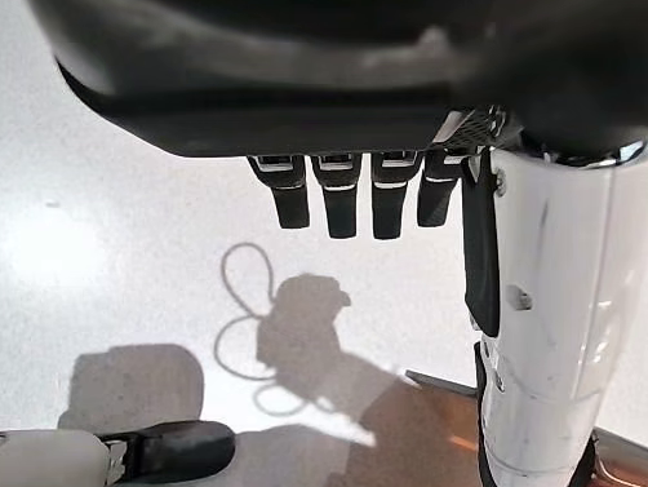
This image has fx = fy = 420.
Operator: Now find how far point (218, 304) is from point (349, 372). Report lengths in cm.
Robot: 21 cm
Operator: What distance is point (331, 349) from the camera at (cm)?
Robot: 61 cm
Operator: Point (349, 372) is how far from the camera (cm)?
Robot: 60 cm
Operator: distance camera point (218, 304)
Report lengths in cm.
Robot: 61 cm
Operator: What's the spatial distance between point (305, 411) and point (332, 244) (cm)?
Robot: 25 cm
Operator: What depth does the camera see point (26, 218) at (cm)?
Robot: 61 cm
